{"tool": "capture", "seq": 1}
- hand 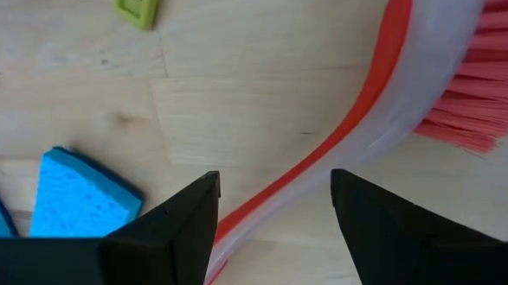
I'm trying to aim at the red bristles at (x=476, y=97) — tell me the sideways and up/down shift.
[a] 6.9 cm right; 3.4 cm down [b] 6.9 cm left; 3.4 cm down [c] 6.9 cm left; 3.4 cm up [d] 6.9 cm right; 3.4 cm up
[d]
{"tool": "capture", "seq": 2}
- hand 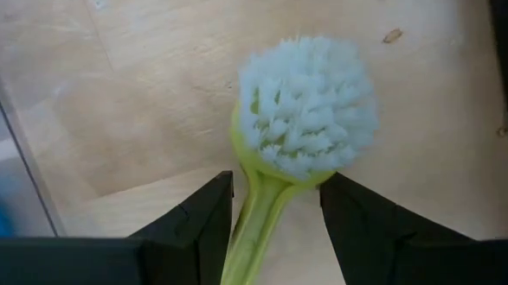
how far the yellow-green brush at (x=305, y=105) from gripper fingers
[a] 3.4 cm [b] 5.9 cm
[a]
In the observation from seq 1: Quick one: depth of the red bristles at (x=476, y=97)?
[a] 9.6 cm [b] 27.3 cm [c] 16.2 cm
[a]
